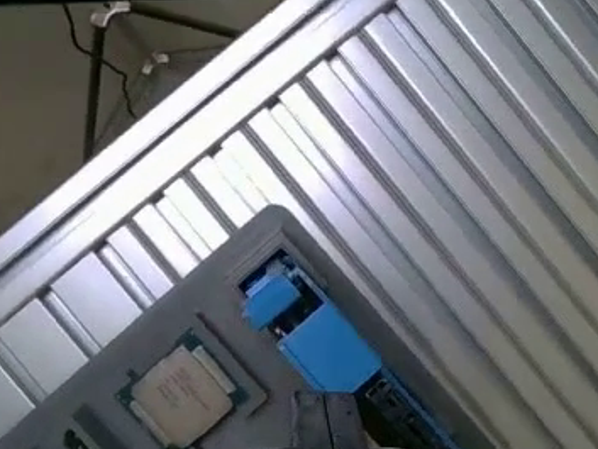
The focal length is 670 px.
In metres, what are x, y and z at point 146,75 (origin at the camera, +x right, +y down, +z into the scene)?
(-0.253, -0.247, 1.101)

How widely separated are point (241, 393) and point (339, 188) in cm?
11.9

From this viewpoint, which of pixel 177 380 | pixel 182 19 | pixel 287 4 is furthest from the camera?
pixel 182 19

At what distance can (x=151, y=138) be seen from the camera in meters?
0.35

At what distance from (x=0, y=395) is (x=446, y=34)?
0.31m

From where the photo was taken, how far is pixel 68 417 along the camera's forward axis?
32.3cm

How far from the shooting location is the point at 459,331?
1.188ft

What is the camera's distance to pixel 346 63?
0.36 meters

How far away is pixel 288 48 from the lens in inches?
14.11

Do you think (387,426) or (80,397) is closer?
(387,426)

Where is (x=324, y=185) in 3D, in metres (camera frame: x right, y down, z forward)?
(0.013, -0.021, 0.356)

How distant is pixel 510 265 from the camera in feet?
1.19

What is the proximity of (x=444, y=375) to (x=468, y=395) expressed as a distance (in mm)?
17

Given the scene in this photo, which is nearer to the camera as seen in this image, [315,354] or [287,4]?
[315,354]

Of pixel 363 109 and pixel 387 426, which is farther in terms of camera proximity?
pixel 363 109

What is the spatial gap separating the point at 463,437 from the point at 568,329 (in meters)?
0.08

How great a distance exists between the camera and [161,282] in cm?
35.3

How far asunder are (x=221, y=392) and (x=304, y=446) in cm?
21.6

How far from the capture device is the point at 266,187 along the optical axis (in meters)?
0.36

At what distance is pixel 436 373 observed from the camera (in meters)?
0.36

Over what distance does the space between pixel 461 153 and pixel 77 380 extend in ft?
0.78

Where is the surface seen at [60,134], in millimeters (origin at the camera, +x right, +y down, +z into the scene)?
(-429, -161, 1183)

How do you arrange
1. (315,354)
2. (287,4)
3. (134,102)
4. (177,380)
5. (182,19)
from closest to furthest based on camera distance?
1. (315,354)
2. (177,380)
3. (287,4)
4. (182,19)
5. (134,102)
